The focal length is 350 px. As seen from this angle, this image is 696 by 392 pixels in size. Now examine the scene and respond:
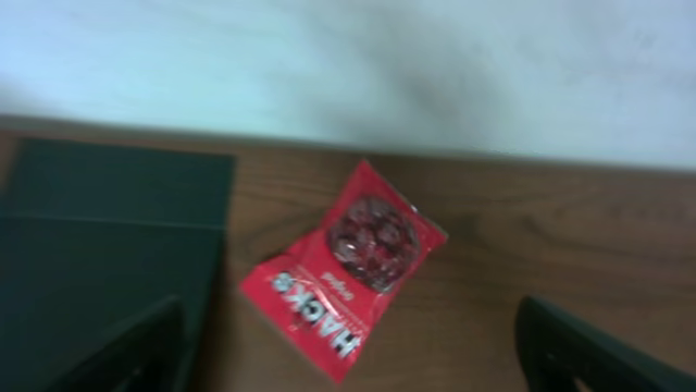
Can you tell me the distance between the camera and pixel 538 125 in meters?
0.38

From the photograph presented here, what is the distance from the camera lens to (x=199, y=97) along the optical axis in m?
0.33

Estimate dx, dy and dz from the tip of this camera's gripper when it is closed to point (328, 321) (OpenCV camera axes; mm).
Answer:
(-14, 79, 220)

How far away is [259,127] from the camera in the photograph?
14.59 inches

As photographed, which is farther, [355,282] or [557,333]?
[355,282]

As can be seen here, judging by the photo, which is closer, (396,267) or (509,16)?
(509,16)

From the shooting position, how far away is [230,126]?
367 mm

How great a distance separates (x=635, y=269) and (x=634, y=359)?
0.41 meters

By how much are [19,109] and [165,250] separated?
0.21 meters

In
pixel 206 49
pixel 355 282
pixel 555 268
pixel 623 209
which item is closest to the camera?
pixel 206 49

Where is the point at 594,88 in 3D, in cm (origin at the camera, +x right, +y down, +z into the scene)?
(23.1, -9.8, 32.4)

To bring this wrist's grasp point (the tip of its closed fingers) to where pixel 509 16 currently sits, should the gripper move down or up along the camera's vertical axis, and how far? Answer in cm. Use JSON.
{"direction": "up", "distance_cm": 16.3}

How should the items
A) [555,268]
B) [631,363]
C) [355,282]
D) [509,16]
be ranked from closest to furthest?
[631,363], [509,16], [355,282], [555,268]

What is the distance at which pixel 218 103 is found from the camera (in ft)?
1.12

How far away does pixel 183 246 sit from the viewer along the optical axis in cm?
31.0

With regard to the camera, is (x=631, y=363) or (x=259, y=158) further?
(x=259, y=158)

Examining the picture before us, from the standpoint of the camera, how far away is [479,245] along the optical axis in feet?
1.19

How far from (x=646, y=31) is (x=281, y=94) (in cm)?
29.7

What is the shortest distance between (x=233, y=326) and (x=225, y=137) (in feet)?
0.61

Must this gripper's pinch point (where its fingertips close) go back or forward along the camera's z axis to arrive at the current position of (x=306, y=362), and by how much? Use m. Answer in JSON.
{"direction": "forward", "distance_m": 0.205}

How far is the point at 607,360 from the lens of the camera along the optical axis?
2.51 inches

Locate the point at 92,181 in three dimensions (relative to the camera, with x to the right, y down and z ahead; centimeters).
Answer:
(-23.4, -1.2, 32.6)

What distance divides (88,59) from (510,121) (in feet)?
1.31

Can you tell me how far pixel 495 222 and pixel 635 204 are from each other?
0.620ft

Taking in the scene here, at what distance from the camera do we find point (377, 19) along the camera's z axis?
10.10 inches

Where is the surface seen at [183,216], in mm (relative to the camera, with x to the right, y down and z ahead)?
(-150, 20, 327)

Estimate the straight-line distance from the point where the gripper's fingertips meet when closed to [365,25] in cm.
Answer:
23.3
